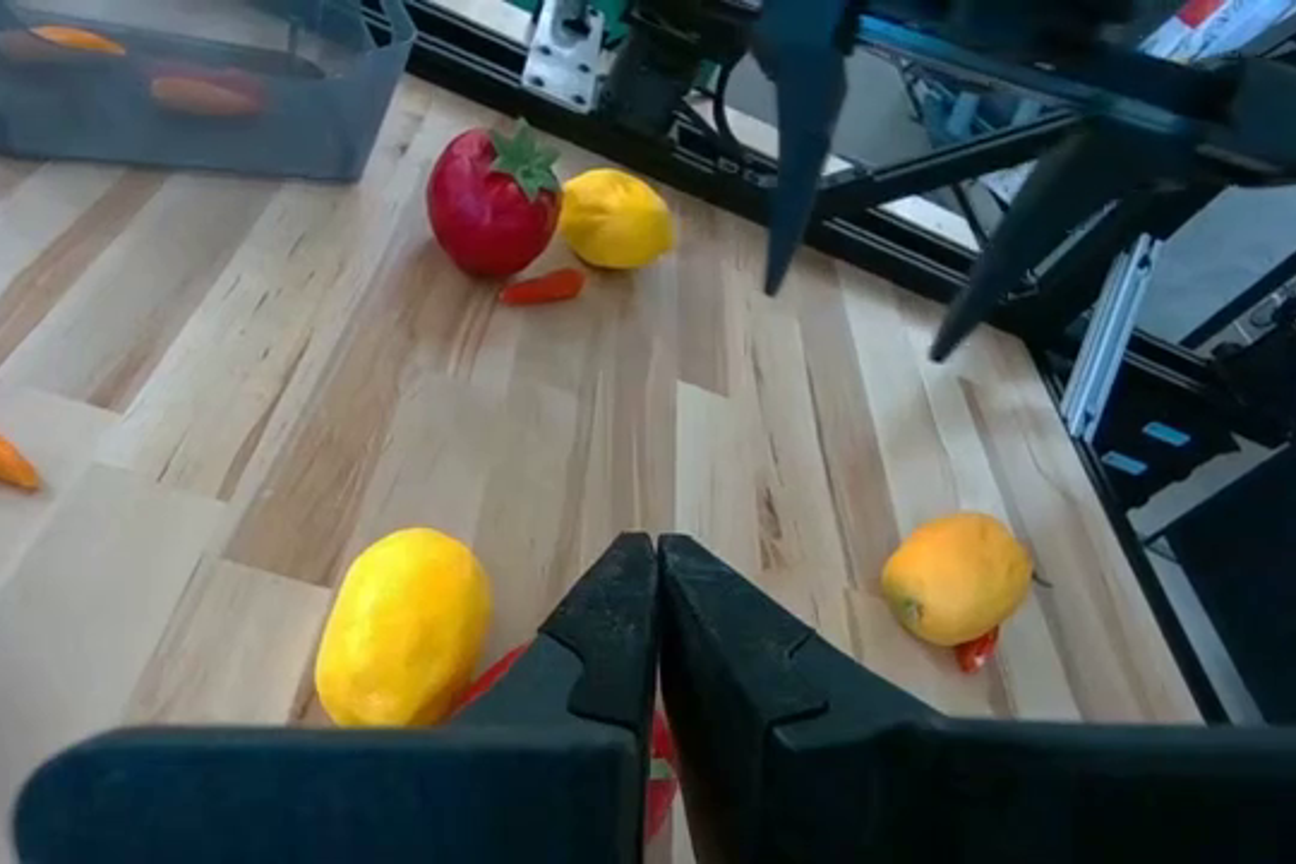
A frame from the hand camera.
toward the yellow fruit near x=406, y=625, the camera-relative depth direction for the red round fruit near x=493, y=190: closer
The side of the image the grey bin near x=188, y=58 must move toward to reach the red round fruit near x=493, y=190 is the right.
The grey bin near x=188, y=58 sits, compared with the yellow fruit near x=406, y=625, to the left in the photo.
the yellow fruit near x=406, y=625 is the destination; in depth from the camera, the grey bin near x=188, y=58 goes closer
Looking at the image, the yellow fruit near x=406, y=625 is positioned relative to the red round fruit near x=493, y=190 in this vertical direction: down.
